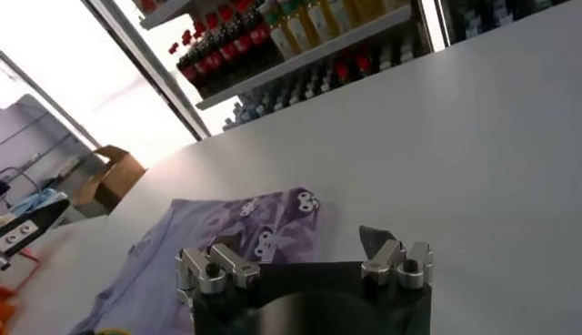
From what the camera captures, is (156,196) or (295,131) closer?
(295,131)

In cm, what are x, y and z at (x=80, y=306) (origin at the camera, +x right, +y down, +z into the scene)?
(-31.0, 19.6, 43.3)

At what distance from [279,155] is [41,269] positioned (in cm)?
57.2

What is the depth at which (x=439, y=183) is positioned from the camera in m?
0.265

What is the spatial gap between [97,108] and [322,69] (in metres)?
2.042

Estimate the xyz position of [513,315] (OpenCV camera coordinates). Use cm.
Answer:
(12.6, 8.3, 17.3)

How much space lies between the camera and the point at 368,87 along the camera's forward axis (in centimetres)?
45.0

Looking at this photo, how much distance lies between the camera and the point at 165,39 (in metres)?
1.834

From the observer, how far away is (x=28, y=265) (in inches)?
24.59

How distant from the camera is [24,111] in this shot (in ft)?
7.850

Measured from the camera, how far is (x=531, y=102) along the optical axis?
0.275 m

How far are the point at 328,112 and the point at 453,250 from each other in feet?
0.958

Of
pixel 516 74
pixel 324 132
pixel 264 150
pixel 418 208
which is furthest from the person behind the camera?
pixel 264 150

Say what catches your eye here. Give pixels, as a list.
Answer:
- shirt (209, 224)

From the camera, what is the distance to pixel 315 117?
472mm

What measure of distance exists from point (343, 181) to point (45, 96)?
3.012m

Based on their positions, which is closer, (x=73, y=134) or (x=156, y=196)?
(x=156, y=196)

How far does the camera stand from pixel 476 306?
0.186 meters
